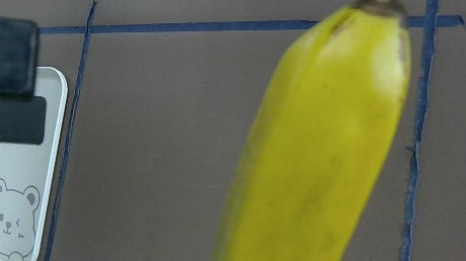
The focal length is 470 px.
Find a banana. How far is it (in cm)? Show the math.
Pixel: (320, 136)
Edges: (242, 155), (366, 203)
Apparent span = √((366 - 242)² + (203 - 155)²) = 133 px
Actual span ≈ 3.1 cm
Distance from the camera = focal length · actual span / apparent span = 470 · 3.1 / 133 = 11.0 cm
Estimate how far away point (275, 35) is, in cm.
46.9
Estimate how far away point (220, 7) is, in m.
0.51
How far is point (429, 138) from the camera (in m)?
0.38
